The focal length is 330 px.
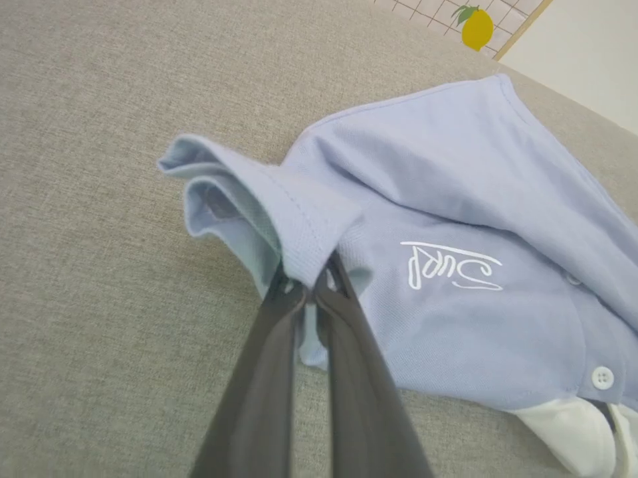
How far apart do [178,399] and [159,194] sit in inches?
3.99

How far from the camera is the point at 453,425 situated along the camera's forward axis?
0.586 feet

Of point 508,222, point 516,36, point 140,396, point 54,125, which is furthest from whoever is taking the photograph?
point 516,36

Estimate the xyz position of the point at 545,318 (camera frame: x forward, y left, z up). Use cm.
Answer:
(19.4, -13.2, -4.6)

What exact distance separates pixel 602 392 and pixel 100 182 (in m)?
0.30

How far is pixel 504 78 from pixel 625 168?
19.0 cm

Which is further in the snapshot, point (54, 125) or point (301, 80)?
point (301, 80)

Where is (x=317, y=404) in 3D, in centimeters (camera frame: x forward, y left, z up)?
(16.0, 0.1, -8.1)

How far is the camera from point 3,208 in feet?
0.46

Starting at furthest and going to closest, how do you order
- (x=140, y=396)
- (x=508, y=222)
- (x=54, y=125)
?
(x=508, y=222) > (x=54, y=125) > (x=140, y=396)

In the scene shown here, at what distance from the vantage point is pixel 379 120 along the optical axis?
229 mm

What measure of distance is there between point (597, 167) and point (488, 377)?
300 mm

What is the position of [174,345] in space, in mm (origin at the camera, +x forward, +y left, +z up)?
(147, 67, -49)

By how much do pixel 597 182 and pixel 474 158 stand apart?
0.482ft

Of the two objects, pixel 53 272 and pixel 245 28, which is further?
pixel 245 28

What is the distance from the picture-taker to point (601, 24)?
89.7cm

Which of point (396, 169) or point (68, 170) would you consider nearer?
point (68, 170)

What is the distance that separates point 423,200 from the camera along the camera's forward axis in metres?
0.21

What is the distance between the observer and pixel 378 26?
314 mm

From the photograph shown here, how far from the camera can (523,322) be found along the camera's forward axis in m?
0.19

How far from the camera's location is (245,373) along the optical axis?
0.205 ft

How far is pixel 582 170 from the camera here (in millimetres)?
297

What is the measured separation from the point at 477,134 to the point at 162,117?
24.3cm
